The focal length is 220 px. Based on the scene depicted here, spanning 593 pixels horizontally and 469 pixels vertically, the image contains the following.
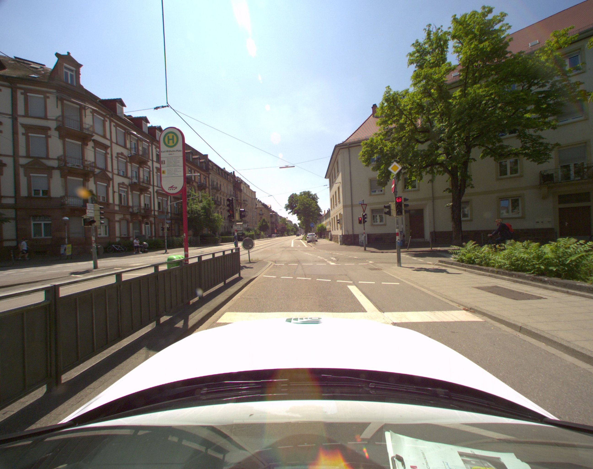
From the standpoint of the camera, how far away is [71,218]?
21.6 metres

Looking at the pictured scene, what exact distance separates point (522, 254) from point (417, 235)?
605 inches

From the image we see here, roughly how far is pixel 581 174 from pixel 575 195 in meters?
1.39

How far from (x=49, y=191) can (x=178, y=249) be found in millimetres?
12353

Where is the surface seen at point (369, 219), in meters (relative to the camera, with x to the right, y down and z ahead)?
(6.93, -1.32, 22.35)

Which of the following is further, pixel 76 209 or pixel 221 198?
pixel 221 198

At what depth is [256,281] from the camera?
7.26 metres

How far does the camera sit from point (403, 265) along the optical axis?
33.1 ft

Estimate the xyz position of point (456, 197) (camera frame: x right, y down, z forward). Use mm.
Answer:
(11032, -2493, 15756)

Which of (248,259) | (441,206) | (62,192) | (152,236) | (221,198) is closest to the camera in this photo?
(248,259)

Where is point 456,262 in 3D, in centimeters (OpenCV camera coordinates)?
(597, 110, 848)

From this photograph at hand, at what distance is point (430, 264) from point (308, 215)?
42.4m

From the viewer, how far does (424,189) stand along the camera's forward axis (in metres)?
20.1

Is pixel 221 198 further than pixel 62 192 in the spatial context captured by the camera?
Yes

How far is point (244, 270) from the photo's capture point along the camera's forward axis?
9.21m

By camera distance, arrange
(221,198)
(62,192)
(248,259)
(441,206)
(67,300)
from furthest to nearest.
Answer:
(221,198) > (62,192) > (441,206) > (248,259) > (67,300)

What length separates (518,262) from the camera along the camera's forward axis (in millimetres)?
6342

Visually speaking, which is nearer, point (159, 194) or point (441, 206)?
point (441, 206)

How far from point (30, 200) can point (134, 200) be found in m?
9.42

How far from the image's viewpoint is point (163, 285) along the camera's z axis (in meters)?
3.68

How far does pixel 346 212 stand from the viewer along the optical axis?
23.2m

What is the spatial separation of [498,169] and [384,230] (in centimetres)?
965

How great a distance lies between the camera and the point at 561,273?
5.53m
